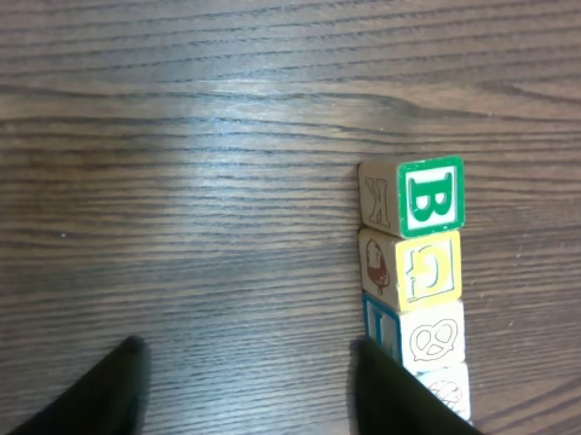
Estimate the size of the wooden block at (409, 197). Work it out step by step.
True size ≈ 4.0 cm
Edges: (361, 200), (463, 195)
Apparent size = √((463 - 361)² + (200 - 195)²) = 102 px
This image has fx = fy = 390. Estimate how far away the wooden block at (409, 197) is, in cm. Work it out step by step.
Distance from the camera = focal length × true size / apparent size = 390 × 4.0 / 102 = 15.3 cm
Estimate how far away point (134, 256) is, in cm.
16.2
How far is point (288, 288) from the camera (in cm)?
17.8
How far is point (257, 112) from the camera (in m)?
0.16
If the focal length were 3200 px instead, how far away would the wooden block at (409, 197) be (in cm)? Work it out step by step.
Distance from the camera = focal length × true size / apparent size = 3200 × 4.0 / 102 = 125.5 cm
